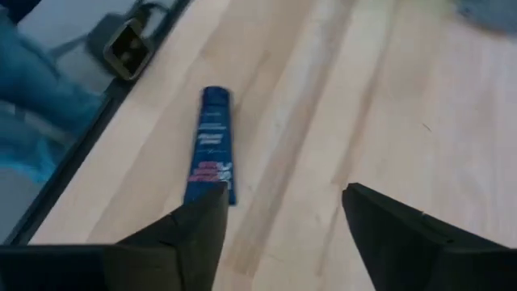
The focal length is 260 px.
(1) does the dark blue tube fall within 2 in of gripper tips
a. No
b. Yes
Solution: a
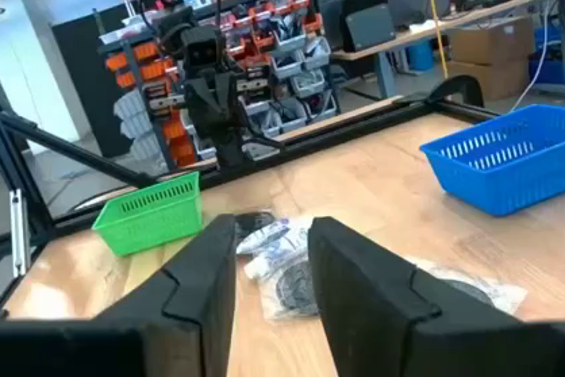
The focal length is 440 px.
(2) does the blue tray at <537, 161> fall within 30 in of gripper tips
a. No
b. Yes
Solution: b
